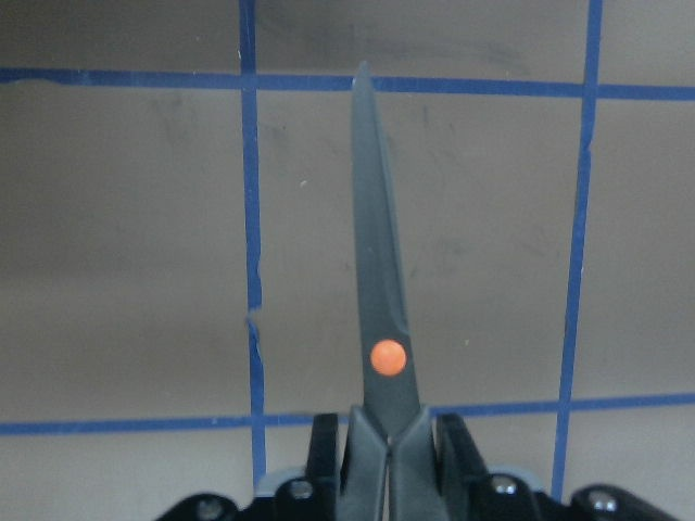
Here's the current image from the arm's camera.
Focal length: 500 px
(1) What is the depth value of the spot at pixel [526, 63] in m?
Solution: Roughly 0.349 metres.
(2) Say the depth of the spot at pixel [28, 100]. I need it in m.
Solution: Roughly 0.324 metres.
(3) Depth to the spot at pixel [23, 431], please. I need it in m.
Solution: Roughly 0.361 metres.
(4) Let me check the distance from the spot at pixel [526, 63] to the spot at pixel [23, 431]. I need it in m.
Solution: Roughly 0.442 metres.
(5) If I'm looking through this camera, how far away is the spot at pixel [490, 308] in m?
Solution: Roughly 0.378 metres.
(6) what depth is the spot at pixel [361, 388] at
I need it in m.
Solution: Roughly 0.379 metres.
